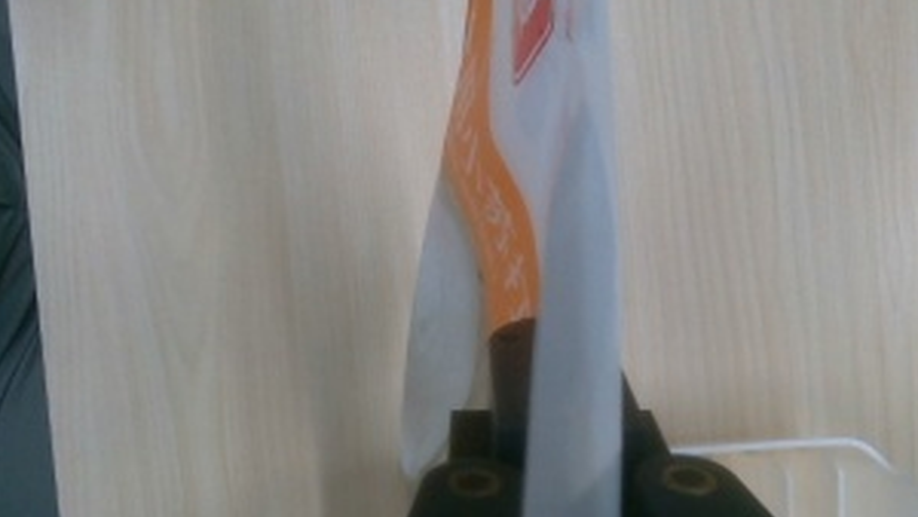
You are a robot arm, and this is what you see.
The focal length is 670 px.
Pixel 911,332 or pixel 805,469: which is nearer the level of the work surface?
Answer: pixel 911,332
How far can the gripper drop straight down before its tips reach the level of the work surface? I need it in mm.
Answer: approx. 211 millimetres
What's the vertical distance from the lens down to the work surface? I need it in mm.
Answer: approx. 321 millimetres
